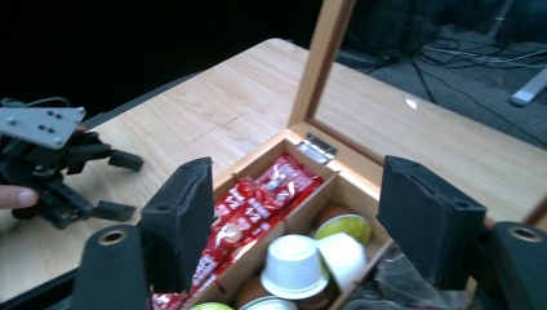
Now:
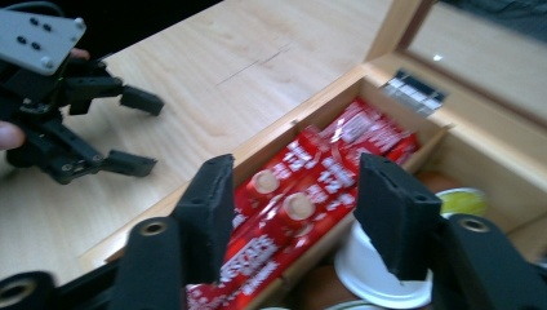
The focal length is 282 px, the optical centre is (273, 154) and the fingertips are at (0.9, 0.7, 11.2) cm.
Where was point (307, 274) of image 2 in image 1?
[242, 283]
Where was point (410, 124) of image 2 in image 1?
[318, 171]
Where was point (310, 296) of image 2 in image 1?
[241, 298]
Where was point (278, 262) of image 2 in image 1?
[217, 275]
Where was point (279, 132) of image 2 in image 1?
[223, 181]
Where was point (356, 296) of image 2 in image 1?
[270, 294]
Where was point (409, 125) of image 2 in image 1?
[317, 172]
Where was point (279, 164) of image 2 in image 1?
[222, 205]
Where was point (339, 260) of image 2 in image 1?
[264, 271]
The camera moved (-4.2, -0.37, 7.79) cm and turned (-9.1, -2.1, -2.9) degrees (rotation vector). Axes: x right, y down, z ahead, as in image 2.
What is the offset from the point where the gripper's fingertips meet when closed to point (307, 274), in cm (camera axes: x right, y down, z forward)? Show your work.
Match in image 1: (242, 283)
Lens distortion: small
With the camera's turn undone = (242, 283) rotated by (9.1, 2.1, 2.9) degrees = (249, 230)
Parallax in x = 249 - 307 = -58 px
Pixels from centre = 249 - 273 = -24 px
Depth = (focal length × move right - pixels from centre × move ahead) / parallax = (282 × (-4.2) - (-24) × 7.79) / (-58) = (-1184.4 - (-186.96)) / (-58) = -997.44 / (-58) = 17.2 cm
Right of the camera = (x - centre x) × depth / focal length = (307 - 273) × 17.2 / 282 = 2.1 cm
Down from the camera = (y - centre y) × depth / focal length = (274 - 154) × 17.2 / 282 = 7.3 cm
From the fingertips = (right, down, depth) - fingertips = (2.1, 7.3, 17.2) - (0.9, 0.7, 11.2) = (1.2, 6.6, 6.0) cm
Between the fingers? no
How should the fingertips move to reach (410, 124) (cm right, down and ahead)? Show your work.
Match in image 1: (318, 171)
Lens distortion: small
With the camera's turn undone = (318, 171) rotated by (9.1, 2.1, 2.9) degrees = (329, 129)
Parallax in x = 329 - 410 = -81 px
Pixels from centre = 329 - 273 = 56 px
Depth = (focal length × move right - pixels from centre × move ahead) / parallax = (282 × (-4.2) - 56 × 7.79) / (-81) = (-1184.4 - 436.24) / (-81) = -1620.64 / (-81) = 20.0 cm
Right of the camera ≈ 9.9 cm
Down from the camera ≈ -2.2 cm
From the fingertips = (right, down, depth) - fingertips = (9.9, -2.2, 20.0) - (0.9, 0.7, 11.2) = (9.0, -2.9, 8.8) cm
Between the fingers? no
